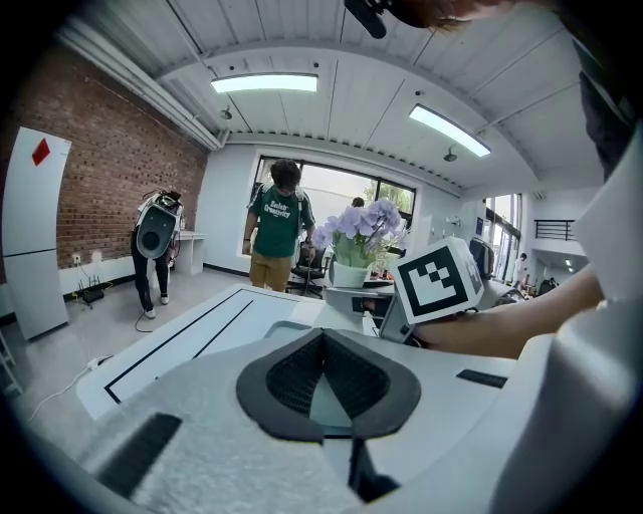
> whether the spot at pixel (x=253, y=324) is farther from the viewer than the spot at pixel (x=227, y=285)
Answer in JSON.
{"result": false}
> I want to know how far the spot at pixel (x=242, y=183) is from the camera. Use cm. Roughly is fine. Answer in JSON.
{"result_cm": 254}
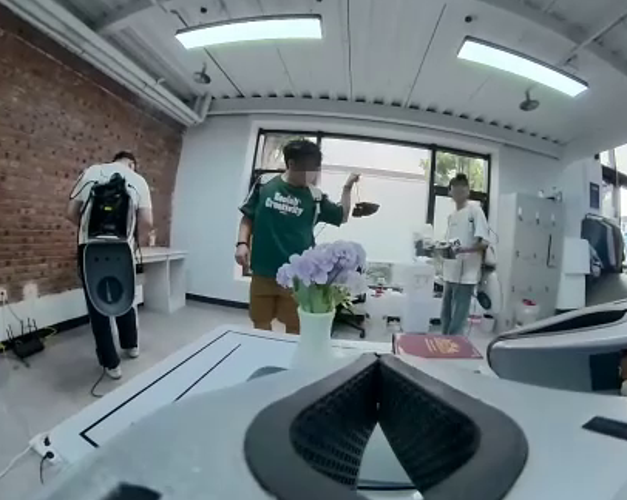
> whether the spot at pixel (x=584, y=156) is farther from the viewer than the spot at pixel (x=294, y=178)
Answer in JSON.
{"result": true}
> I want to know how far the spot at pixel (x=252, y=198) is from the camera. Use cm. Roughly is fine. Answer in JSON.
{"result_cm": 149}
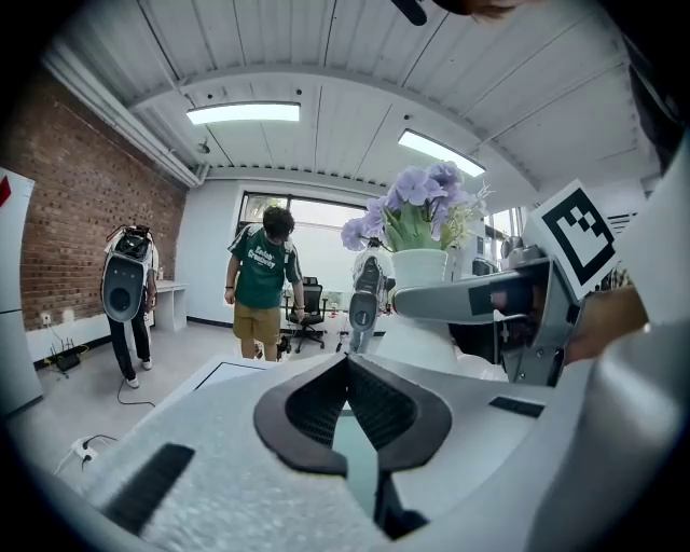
> whether the spot at pixel (x=446, y=156) is farther from the viewer than the spot at pixel (x=349, y=156)
Answer in JSON.
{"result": false}
> I want to know how far the spot at pixel (x=215, y=245) is from the camera. Use cm. Roughly is fine. Answer in JSON.
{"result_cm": 230}
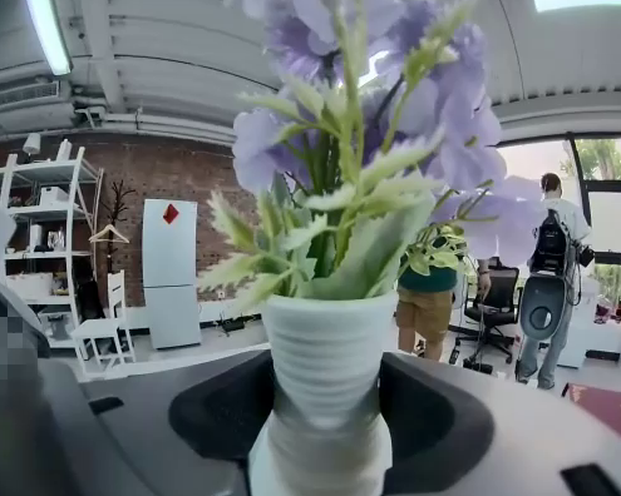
> whether the spot at pixel (x=196, y=194) is farther from the viewer than the spot at pixel (x=192, y=322)
Answer in JSON.
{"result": true}
> I want to know how far the spot at pixel (x=257, y=325) is from the camera. Use cm. Roughly is fine. Answer in JSON.
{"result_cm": 244}
